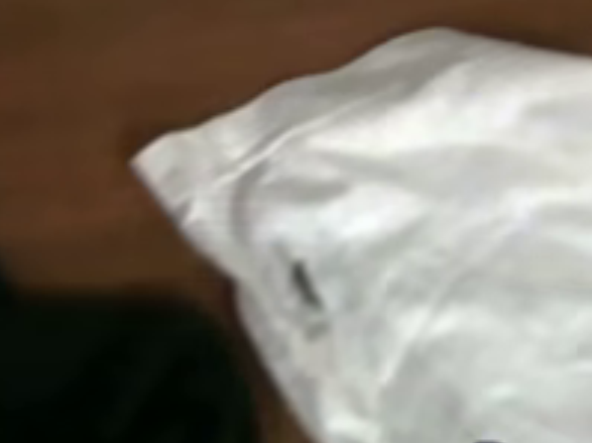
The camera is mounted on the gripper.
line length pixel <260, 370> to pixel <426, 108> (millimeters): 111
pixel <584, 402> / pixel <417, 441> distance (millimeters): 59
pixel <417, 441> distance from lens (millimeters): 337
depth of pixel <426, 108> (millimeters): 340
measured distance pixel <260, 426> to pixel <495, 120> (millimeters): 135
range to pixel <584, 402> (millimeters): 332
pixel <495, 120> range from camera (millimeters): 334
